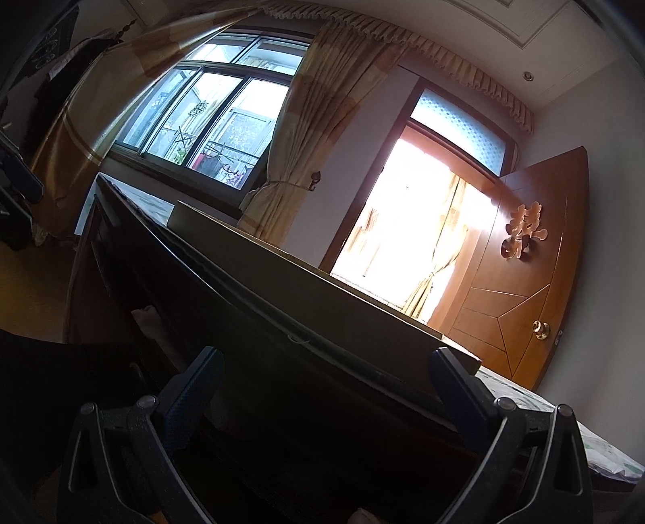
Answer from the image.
[request] ok so the surface at (526,311) and the surface at (221,114), which one is further away from the camera in this shot
[reply] surface at (221,114)
[request] i need the depth for the surface at (517,413)
Measure in m. Number only.
[reply] 0.05
[request] Give the 3D distance separating the surface at (483,199) and the surface at (517,413). Measure in m. Number only.
[reply] 1.81
